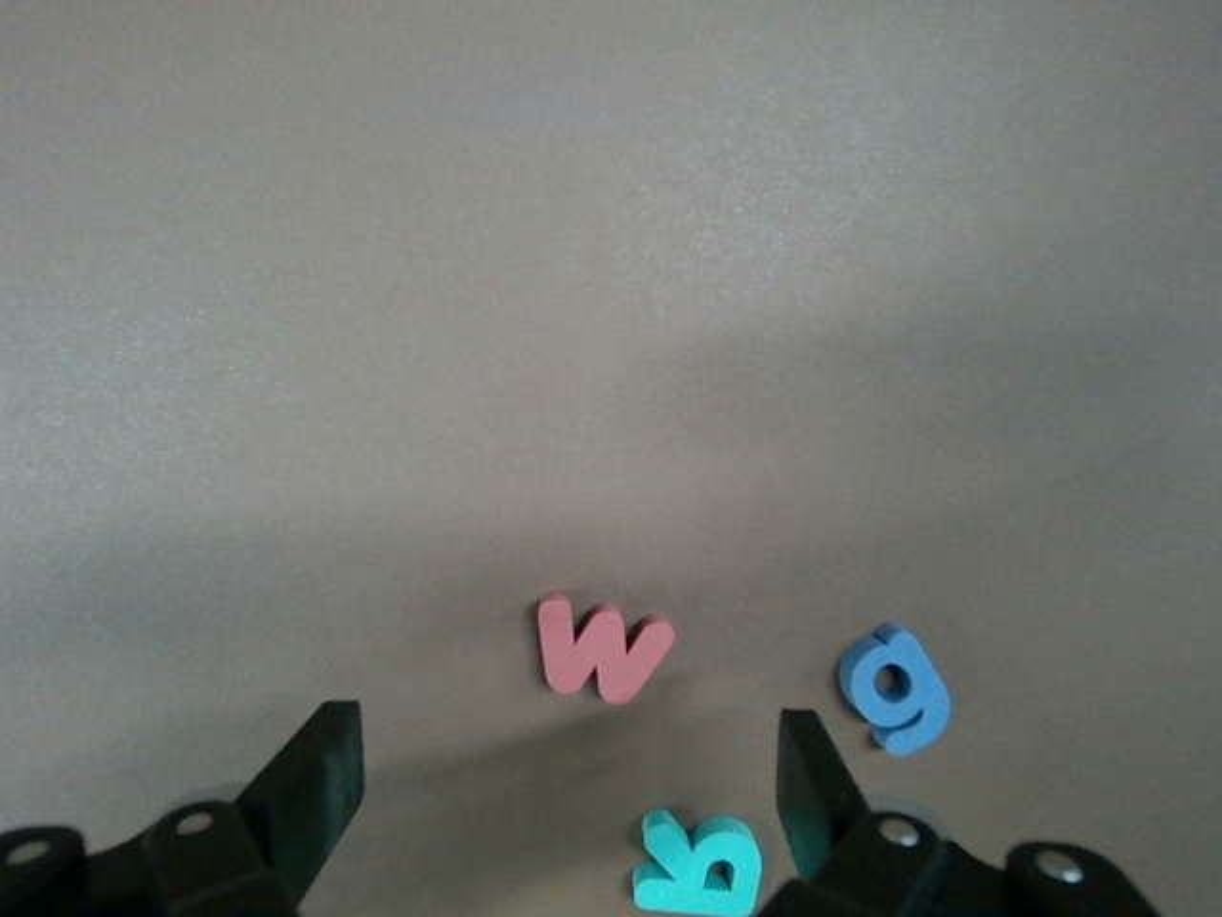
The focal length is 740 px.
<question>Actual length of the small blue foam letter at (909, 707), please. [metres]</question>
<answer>roughly 0.035 m</answer>
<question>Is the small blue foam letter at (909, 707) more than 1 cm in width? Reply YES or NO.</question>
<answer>YES</answer>
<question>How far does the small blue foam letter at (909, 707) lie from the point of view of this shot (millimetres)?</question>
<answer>roughly 203 mm</answer>
